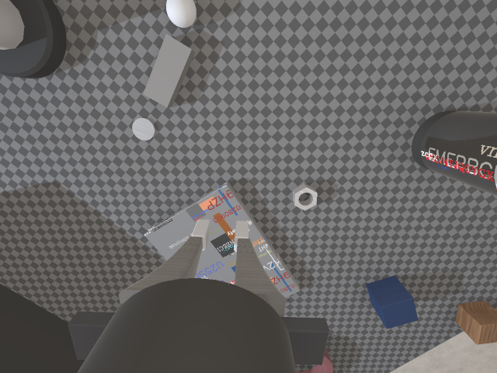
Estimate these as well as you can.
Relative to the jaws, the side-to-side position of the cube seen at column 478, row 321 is 0.330 meters right.
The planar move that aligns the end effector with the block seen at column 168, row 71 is 0.058 meters left and 0.111 meters up.
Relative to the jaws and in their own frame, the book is 0.015 meters left, 0.077 meters down and 0.109 meters forward.
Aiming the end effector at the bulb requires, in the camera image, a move up.
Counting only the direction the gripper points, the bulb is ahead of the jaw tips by 0.093 meters.
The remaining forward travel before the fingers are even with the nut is 0.113 meters.
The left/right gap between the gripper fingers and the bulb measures 0.038 meters left.
